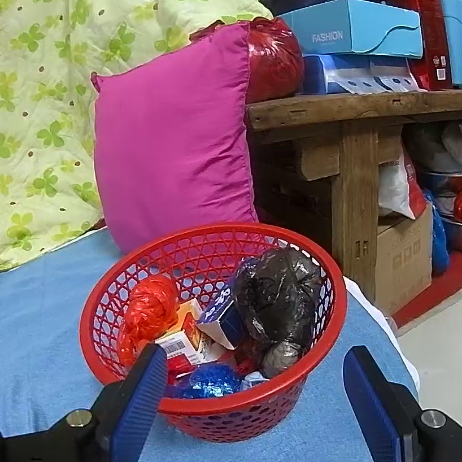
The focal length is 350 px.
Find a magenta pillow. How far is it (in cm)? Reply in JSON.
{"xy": [172, 140], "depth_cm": 45.5}
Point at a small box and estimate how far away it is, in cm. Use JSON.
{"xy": [184, 338], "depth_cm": 32.3}
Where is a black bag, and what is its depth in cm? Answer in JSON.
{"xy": [280, 299], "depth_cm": 26.9}
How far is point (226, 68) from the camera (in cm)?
39.8
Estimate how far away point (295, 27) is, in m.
0.604
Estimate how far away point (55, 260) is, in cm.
76.0
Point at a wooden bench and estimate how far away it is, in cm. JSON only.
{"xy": [405, 108], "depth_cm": 60.1}
